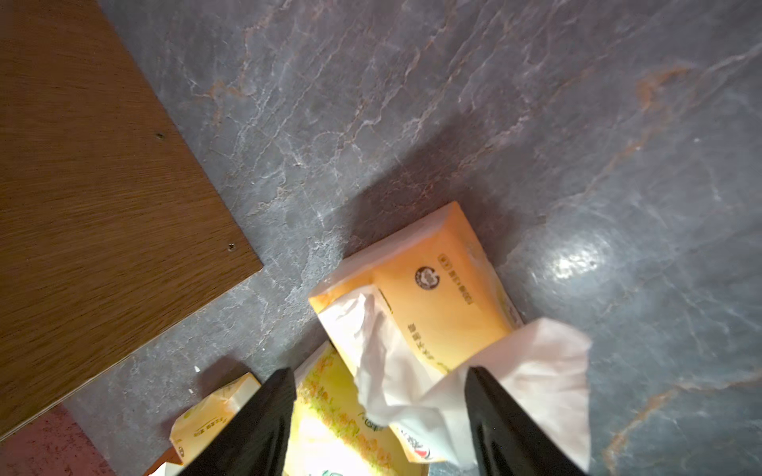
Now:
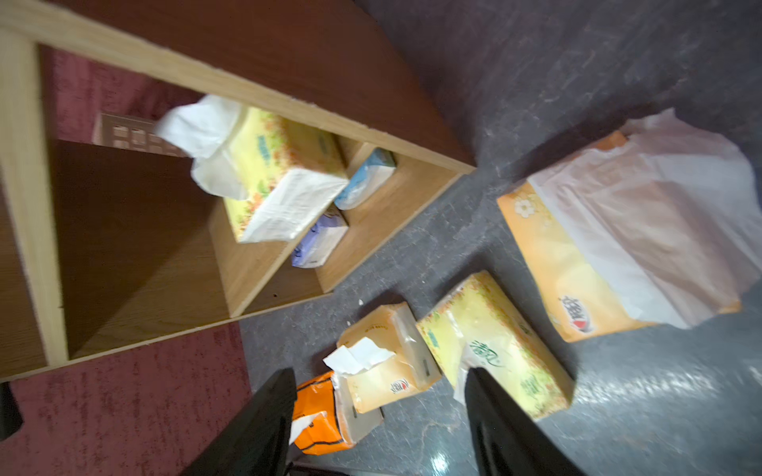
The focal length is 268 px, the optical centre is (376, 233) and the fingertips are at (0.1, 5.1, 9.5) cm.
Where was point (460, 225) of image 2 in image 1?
[290, 285]
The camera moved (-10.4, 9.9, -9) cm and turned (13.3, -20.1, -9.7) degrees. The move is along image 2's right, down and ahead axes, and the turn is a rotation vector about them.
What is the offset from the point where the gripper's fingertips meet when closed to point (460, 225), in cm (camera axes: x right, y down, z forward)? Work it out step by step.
Match in image 1: (290, 285)
Lens distortion: small
Corrected for the turn = (290, 285) rotated by (-13.3, 20.1, 9.7) degrees = (371, 341)
Disparity in y = 341 − 225 = 116 px
Pixels from centre = 341 − 233 = 108 px
Depth = (focal length × move down − pixels from centre × move ahead) / disparity = (268 × 9.9 − 108 × (-9)) / 116 = (2653.2 − (-972)) / 116 = 3625.2 / 116 = 31.3 cm
Right of the camera = (x − centre x) × depth / focal length = (460 − 376) × 31.3 / 268 = 9.8 cm
Down from the camera = (y − centre y) × depth / focal length = (225 − 233) × 31.3 / 268 = -0.9 cm
Offset = (right, down, depth) − fingertips = (9.8, -0.9, 31.3) − (0.1, 5.1, 9.5) = (9.7, -6.0, 21.8) cm
Between the fingers? no
